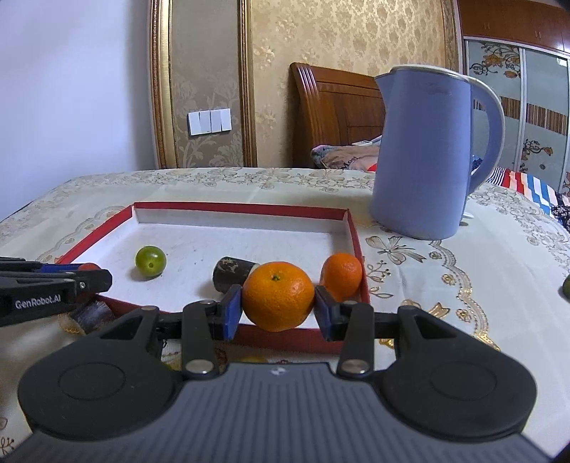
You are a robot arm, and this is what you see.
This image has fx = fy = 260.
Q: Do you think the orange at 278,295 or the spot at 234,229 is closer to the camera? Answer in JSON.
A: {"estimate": "orange at 278,295"}
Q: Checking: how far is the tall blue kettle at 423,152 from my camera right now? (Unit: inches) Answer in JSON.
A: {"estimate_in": 11.7}
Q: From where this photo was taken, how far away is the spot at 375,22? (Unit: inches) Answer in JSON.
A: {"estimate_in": 50.6}
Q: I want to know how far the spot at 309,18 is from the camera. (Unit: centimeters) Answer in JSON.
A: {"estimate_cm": 105.0}
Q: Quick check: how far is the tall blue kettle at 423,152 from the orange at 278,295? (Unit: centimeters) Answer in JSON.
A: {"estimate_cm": 28.5}
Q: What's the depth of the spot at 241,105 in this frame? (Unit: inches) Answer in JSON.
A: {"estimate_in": 39.9}
